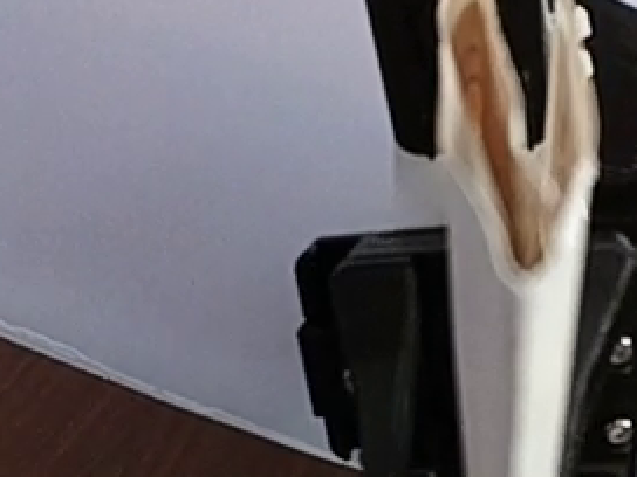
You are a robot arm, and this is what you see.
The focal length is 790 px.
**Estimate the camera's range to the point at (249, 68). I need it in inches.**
The camera is 27 inches from the point at (249, 68).

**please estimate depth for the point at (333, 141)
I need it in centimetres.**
Depth: 69 centimetres.

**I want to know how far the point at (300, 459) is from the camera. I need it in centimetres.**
Maybe 70 centimetres.

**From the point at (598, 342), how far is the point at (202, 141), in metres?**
Approximately 0.58 metres.

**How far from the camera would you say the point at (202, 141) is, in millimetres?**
706 millimetres.

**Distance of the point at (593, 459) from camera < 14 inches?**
yep

